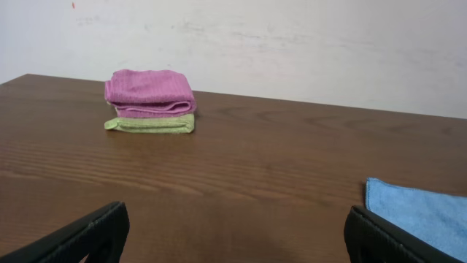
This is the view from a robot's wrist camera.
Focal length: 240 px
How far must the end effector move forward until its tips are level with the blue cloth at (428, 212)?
178 mm.
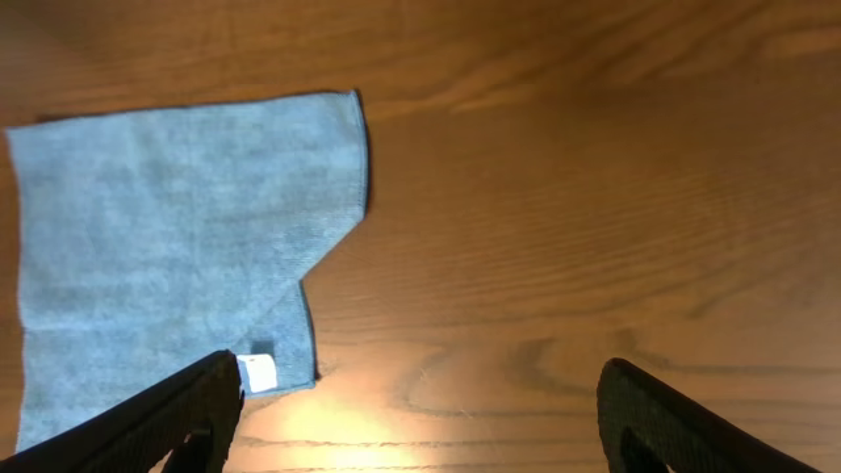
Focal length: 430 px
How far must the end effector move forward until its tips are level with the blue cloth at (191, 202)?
250 mm.
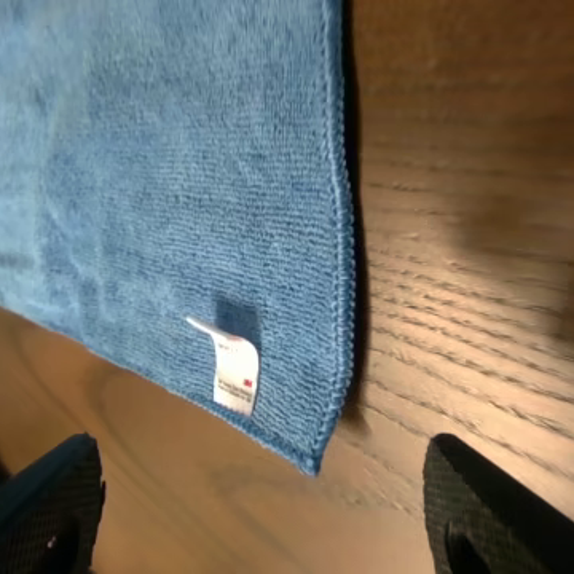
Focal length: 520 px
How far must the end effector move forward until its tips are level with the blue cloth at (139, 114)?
109 mm.
